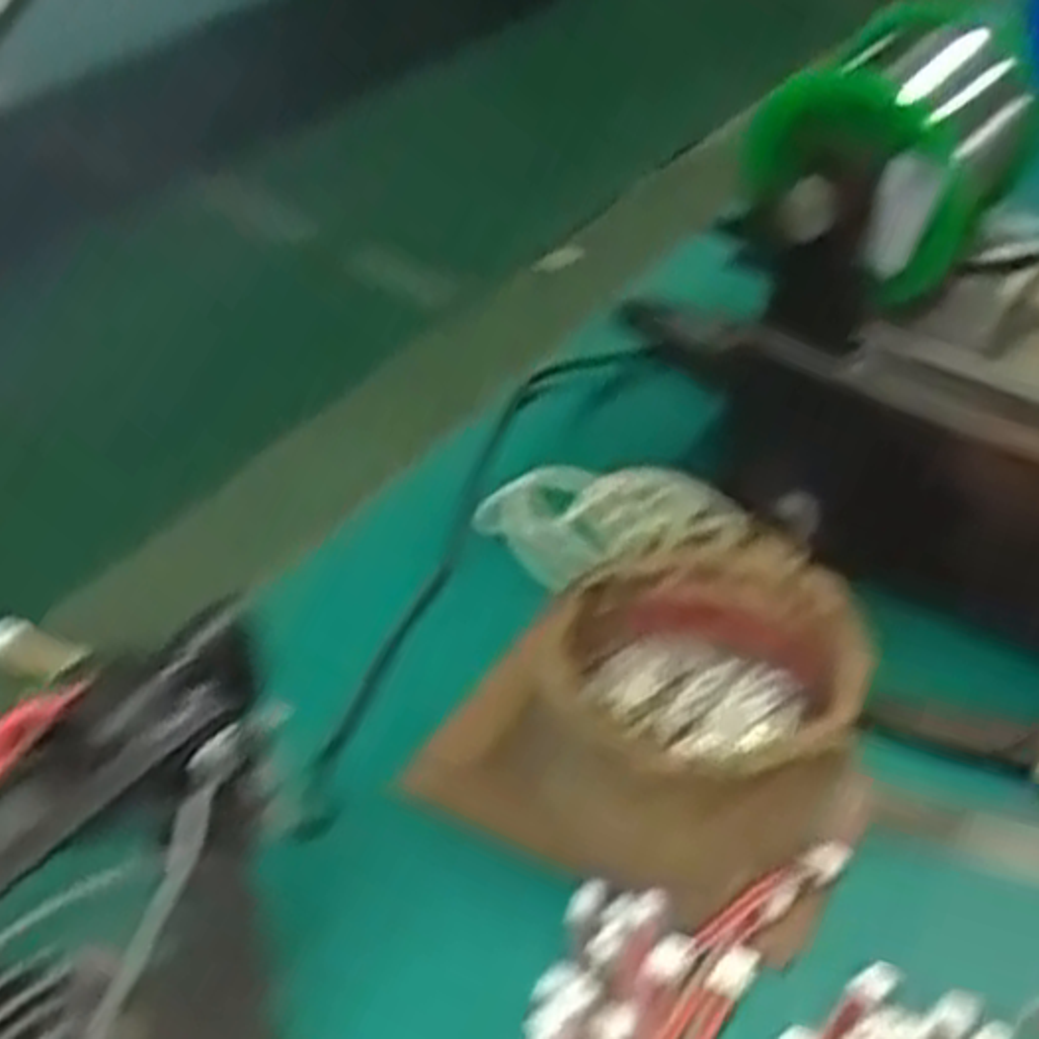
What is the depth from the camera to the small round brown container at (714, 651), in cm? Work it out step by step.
Edge pixels: (555, 655), (874, 655)
Physical span across the view ≈ 8.2 cm
Span in the image = 874 - 555 = 319 px
Focal length ≈ 1510 px
Depth = focal length * physical span / span in the image = 1510 * 8.2 / 319 = 38.8 cm
